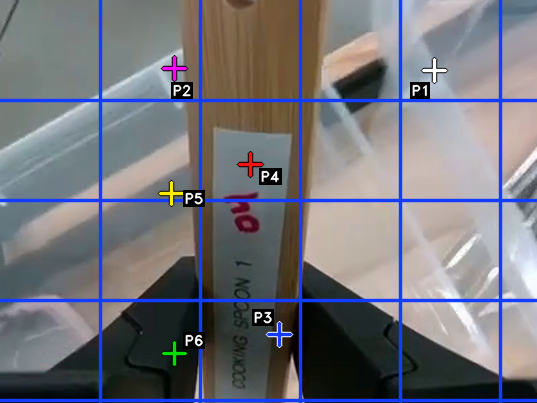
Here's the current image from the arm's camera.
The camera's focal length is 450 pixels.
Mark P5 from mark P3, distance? 23.2 cm
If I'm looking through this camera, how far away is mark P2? 32.0 cm
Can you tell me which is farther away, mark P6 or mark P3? mark P3
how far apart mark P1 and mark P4 11.6 cm
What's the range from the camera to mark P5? 30.8 cm
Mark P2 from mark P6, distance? 28.7 cm
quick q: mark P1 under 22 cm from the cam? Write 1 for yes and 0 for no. 1
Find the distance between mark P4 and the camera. 7.3 cm
